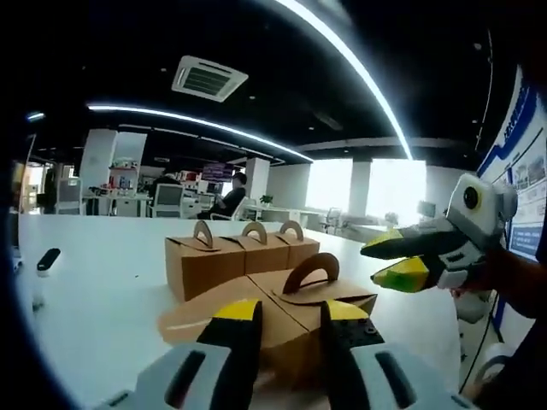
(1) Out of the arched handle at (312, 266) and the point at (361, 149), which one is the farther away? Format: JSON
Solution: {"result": "point at (361, 149)"}
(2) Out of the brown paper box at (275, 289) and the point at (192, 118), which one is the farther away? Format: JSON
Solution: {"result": "point at (192, 118)"}
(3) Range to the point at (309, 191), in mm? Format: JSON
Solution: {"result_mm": 5282}
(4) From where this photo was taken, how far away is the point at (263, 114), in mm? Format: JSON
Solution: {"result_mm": 3069}
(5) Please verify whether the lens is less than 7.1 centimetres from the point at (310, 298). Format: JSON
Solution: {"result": false}
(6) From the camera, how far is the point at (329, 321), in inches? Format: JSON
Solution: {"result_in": 3.4}
